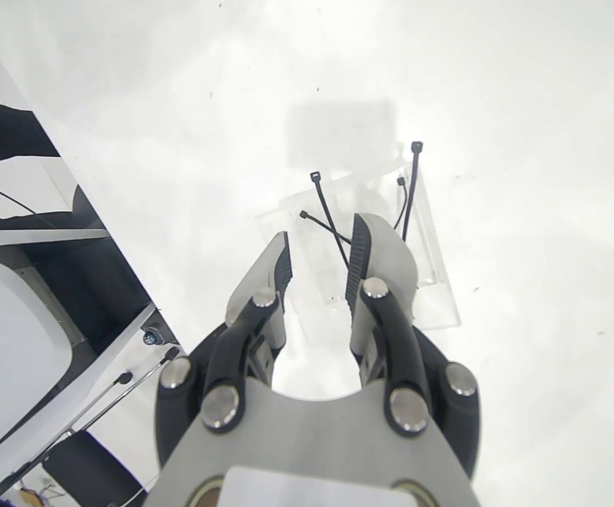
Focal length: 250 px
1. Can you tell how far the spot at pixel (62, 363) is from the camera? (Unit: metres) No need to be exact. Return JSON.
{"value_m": 0.26}
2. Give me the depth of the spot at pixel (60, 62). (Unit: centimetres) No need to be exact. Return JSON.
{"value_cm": 18}
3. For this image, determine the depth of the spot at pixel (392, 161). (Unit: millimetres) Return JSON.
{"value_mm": 147}
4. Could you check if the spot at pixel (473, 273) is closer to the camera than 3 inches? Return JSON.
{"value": false}
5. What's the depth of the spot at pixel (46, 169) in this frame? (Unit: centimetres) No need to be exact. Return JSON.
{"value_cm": 114}
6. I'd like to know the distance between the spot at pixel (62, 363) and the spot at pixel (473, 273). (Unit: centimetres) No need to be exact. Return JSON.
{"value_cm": 37}
